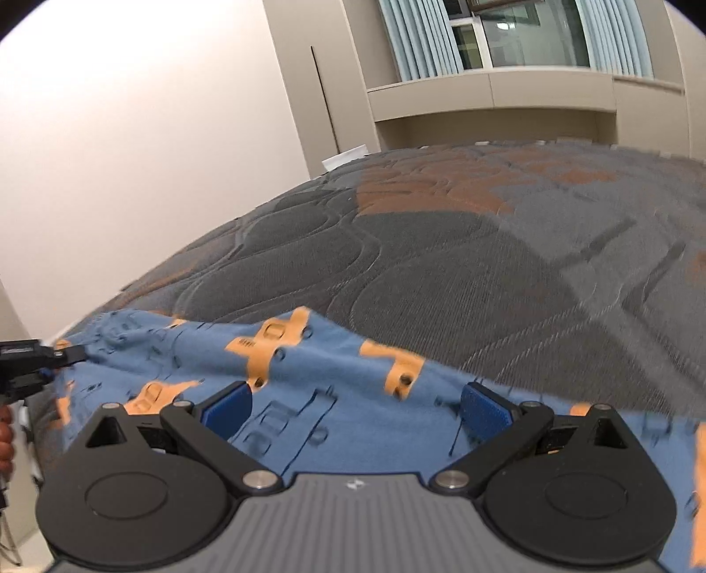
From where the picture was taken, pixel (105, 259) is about 1.106 m away.
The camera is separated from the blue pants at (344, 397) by 0.176 m.
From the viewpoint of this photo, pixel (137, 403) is 0.195 m away.
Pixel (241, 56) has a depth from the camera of 1.410 m.
